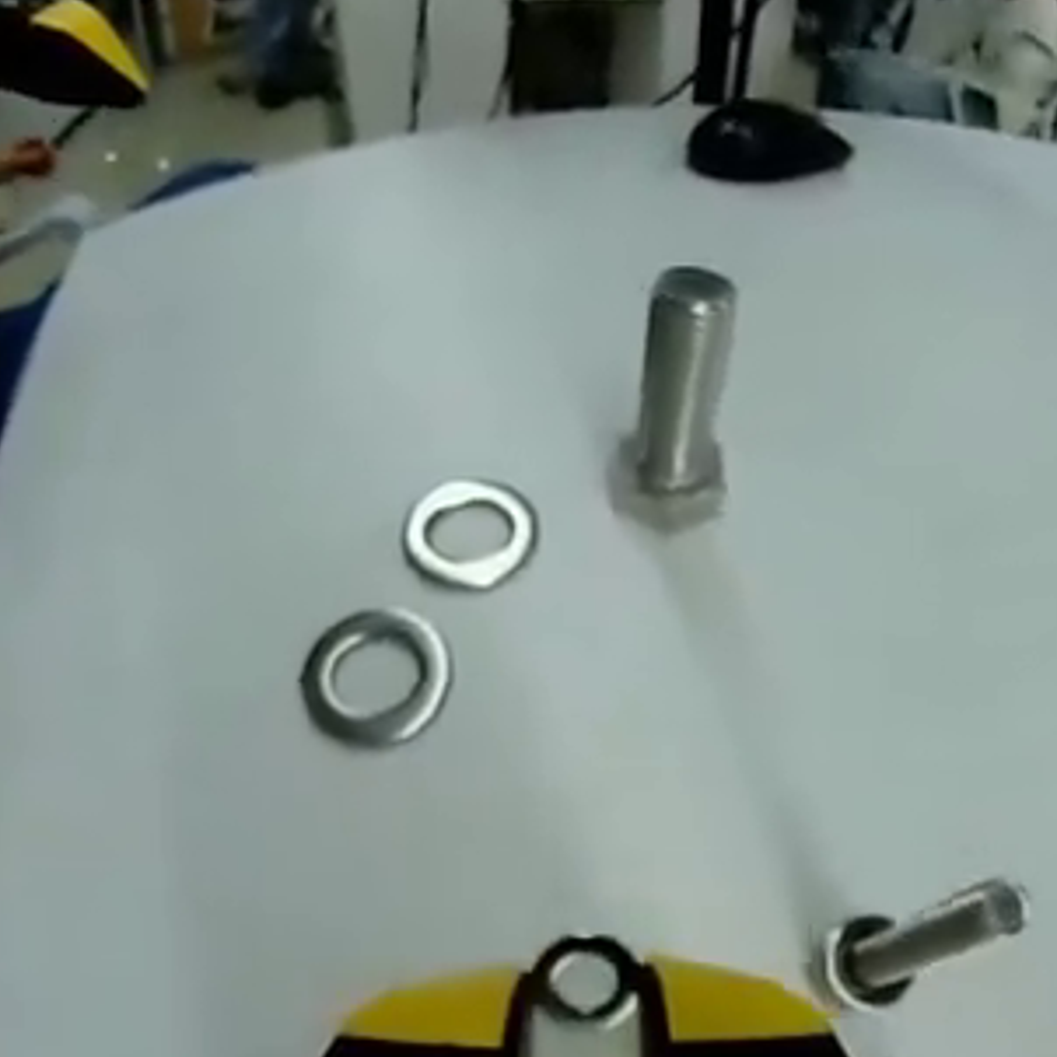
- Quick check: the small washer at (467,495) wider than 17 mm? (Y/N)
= Y
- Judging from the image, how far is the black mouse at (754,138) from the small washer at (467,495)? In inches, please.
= 10.7
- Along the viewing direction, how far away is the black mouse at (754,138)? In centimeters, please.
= 30.7
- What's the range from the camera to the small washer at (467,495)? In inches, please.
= 8.0
